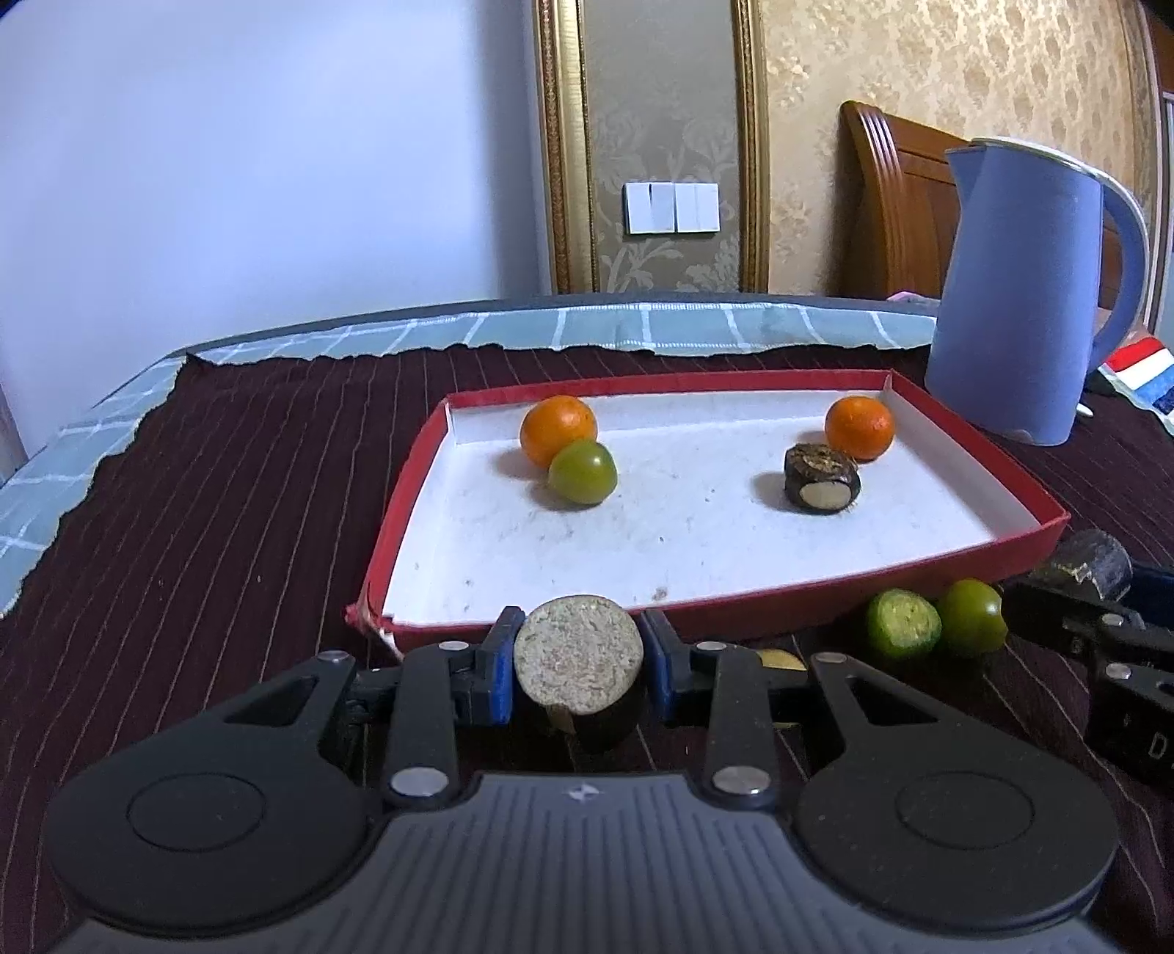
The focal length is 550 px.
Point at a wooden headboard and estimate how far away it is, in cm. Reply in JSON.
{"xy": [902, 230], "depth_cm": 88.7}
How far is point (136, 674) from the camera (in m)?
0.19
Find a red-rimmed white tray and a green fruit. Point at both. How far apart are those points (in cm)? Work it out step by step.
Red-rimmed white tray: at (698, 534), depth ~ 25.9 cm
Green fruit: at (580, 475), depth ~ 26.8 cm
Gap across the image ~ 6.3 cm
Depth gap = 26.8 - 25.9 = 0.9 cm
Straight-line distance = sqrt(gap across the image**2 + depth gap**2) = sqrt(6.3**2 + 0.9**2) = 6.4 cm
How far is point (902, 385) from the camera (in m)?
0.34
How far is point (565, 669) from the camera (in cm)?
12.0
